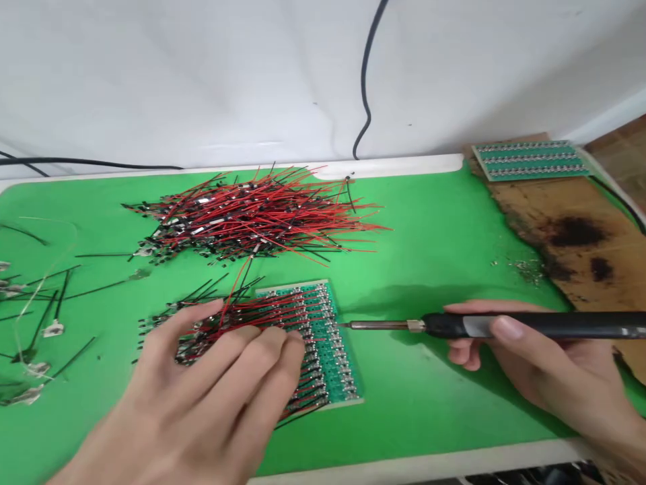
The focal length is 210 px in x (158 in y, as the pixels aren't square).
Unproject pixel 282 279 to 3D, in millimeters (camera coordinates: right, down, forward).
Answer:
(-42, 49, 211)

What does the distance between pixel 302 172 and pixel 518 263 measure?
0.882 feet

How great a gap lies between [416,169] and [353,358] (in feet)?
0.935

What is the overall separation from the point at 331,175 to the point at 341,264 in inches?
5.69

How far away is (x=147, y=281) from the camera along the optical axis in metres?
0.189

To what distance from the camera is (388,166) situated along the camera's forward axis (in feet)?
0.920

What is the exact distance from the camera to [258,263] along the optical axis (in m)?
0.216

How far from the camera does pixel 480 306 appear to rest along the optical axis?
169mm

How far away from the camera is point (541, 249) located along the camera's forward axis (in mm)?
259

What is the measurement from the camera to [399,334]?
20.7 centimetres

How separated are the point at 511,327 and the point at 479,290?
100 millimetres

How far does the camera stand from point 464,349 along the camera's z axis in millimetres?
170

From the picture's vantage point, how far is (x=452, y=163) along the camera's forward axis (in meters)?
0.297

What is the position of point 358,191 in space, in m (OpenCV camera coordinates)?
(0.040, -0.081, 0.263)

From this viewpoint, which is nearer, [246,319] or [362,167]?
[246,319]

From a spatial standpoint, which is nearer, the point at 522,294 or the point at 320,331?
the point at 320,331

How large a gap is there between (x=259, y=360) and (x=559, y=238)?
336mm

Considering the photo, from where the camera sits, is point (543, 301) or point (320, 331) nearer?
point (320, 331)

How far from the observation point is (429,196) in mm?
272

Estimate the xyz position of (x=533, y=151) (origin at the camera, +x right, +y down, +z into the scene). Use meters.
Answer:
(0.252, -0.146, 0.297)

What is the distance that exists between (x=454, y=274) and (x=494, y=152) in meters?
0.210
